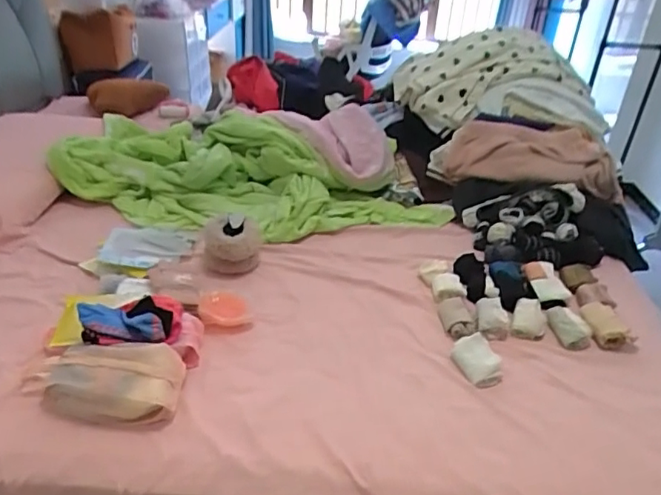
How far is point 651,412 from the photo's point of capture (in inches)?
41.18

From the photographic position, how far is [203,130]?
6.632 ft

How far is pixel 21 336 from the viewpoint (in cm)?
114.8

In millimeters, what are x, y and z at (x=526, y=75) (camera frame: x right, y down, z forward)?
(604, -529, 1712)

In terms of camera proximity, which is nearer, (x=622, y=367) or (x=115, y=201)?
(x=622, y=367)

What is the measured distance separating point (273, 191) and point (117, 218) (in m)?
0.494

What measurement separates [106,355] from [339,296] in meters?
0.549

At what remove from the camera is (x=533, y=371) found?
1.131m

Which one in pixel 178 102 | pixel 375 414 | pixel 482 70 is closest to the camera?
pixel 375 414

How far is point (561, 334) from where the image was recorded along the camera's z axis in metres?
1.196

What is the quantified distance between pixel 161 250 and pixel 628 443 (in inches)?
44.59

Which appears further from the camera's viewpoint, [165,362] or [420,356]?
[420,356]

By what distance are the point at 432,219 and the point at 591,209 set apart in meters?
0.430

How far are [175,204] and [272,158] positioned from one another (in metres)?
0.324

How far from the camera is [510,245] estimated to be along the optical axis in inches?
57.63

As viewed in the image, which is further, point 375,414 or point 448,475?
point 375,414

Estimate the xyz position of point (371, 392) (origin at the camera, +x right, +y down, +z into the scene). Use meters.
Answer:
(0.077, 0.272, 1.042)

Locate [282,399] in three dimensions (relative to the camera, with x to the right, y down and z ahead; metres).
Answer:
(-0.090, 0.284, 1.041)

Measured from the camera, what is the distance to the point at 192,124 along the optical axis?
2119mm

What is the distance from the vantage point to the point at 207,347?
1142 millimetres

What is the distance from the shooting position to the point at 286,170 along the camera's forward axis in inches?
68.52

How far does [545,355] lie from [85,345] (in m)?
0.914

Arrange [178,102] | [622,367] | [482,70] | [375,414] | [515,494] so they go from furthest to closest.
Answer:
[178,102] → [482,70] → [622,367] → [375,414] → [515,494]
